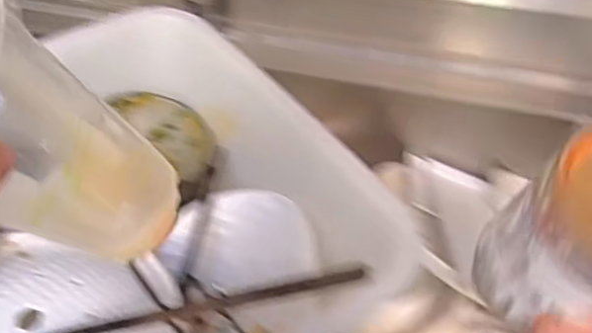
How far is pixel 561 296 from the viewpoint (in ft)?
0.67

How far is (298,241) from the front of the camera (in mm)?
590

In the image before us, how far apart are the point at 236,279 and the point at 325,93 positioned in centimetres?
50.8

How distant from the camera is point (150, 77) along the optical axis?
67.6 centimetres

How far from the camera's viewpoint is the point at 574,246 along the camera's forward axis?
0.19 meters

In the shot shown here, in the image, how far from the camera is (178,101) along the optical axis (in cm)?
69.2

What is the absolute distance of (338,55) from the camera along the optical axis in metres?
1.05

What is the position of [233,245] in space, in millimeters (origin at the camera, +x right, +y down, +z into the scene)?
(-66, 78, 644)

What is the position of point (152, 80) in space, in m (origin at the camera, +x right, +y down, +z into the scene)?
(-0.156, -0.093, 0.680)

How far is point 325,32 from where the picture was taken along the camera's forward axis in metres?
1.04

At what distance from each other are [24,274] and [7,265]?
40 mm

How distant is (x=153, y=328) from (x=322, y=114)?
63.6 cm

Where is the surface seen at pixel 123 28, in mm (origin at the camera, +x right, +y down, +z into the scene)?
(-178, -143, 638)

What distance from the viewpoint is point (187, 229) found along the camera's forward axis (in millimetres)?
642

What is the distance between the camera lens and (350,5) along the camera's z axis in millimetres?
1027
